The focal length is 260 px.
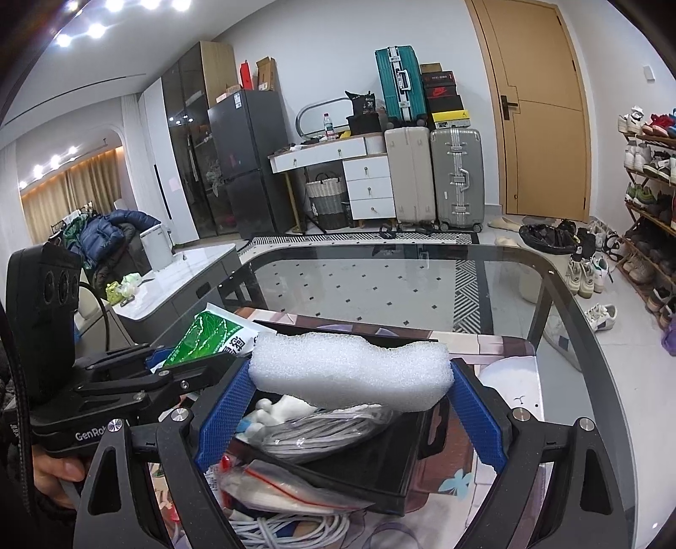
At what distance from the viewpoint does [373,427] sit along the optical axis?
173mm

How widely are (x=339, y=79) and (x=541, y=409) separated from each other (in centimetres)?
271.7

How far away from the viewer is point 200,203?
9.018ft

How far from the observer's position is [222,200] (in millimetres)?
2611

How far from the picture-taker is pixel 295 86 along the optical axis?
1.987 m

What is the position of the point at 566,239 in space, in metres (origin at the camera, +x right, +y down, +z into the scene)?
(0.984, -0.241, 0.849)

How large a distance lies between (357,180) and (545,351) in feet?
6.621

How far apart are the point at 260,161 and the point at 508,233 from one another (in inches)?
89.21

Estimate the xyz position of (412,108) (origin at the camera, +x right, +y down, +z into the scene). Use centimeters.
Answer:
(47.2, -138.8, 155.8)

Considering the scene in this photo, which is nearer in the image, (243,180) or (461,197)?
(461,197)

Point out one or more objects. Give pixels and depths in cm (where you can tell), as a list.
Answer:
- black tray (380,460)
- white foam block (351,372): 10.2 cm

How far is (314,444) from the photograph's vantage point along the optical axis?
162mm

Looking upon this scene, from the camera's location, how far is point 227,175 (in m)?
2.292

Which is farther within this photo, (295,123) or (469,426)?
(295,123)

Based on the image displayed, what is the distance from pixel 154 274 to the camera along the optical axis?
1.160m

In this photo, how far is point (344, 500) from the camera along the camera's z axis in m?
0.125

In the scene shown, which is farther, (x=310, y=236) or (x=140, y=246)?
(x=310, y=236)

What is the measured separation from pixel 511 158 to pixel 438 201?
95.9 centimetres
